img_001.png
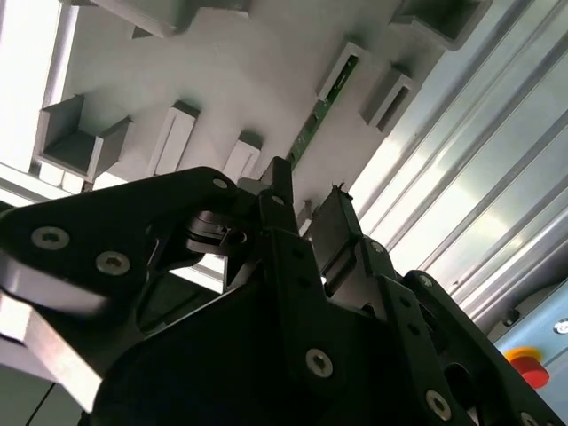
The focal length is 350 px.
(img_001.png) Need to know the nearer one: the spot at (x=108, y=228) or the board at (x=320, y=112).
It's the spot at (x=108, y=228).
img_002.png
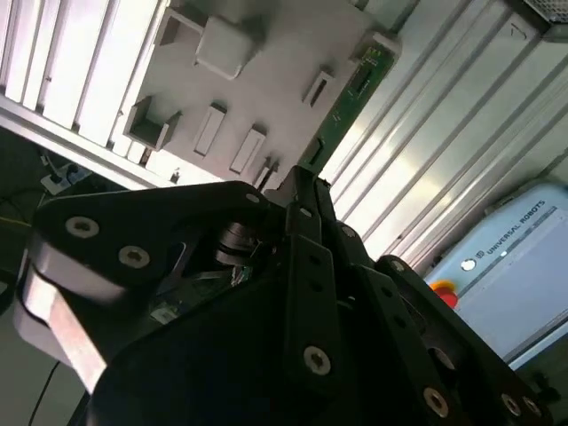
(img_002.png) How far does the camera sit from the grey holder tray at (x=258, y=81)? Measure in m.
It's roughly 0.349 m from the lens.
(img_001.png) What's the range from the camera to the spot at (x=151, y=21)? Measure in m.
Approximately 0.089 m.
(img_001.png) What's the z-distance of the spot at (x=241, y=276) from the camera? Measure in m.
Maybe 0.103 m.
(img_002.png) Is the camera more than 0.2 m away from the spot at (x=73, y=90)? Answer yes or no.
yes
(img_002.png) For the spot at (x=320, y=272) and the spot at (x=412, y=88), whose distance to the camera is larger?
The spot at (x=412, y=88) sits farther back.
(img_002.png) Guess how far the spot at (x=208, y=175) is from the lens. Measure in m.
Roughly 0.411 m from the viewpoint.
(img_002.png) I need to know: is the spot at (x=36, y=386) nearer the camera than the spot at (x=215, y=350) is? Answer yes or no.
no
